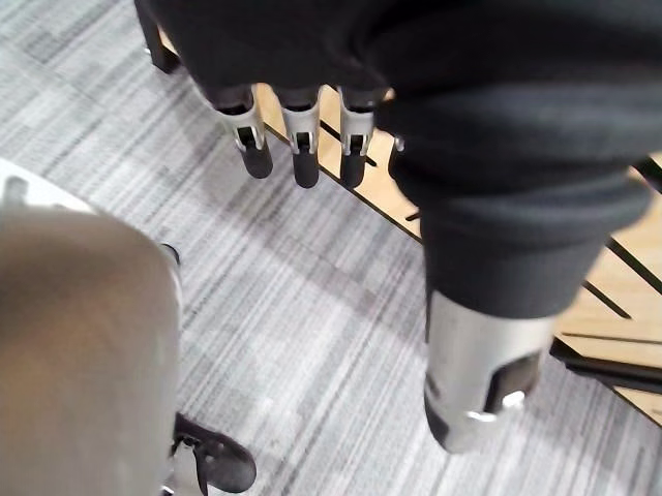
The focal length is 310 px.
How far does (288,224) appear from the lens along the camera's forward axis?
623 mm

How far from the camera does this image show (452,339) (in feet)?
0.25

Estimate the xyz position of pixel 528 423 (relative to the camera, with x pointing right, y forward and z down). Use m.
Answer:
(0.433, 0.717, 0.380)

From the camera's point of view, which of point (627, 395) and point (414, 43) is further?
point (627, 395)

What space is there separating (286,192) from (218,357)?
0.33 m

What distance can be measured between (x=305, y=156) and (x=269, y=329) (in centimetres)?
46.0

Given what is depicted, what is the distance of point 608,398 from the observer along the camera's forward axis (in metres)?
0.79

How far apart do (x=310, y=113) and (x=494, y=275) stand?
0.12m

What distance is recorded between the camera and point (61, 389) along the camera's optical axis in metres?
0.12

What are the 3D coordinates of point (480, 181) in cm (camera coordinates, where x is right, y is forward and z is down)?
(2.6, 5.7, -1.4)

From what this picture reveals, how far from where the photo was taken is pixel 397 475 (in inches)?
23.90

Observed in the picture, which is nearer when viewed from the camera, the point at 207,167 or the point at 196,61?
the point at 196,61

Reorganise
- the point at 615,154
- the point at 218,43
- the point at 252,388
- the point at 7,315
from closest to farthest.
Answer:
the point at 615,154 < the point at 218,43 < the point at 7,315 < the point at 252,388

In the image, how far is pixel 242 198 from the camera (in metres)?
0.60

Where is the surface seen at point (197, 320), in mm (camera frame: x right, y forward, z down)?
(-247, 543, 110)

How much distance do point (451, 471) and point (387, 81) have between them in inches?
30.83

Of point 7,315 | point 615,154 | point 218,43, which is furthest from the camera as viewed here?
point 7,315

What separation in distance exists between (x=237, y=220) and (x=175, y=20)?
547 mm

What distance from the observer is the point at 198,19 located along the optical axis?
0.227ft

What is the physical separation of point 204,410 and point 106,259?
45.8 centimetres

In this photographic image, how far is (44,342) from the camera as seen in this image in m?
0.12

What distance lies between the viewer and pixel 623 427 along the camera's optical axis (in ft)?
2.58

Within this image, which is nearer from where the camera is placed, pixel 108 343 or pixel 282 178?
pixel 108 343
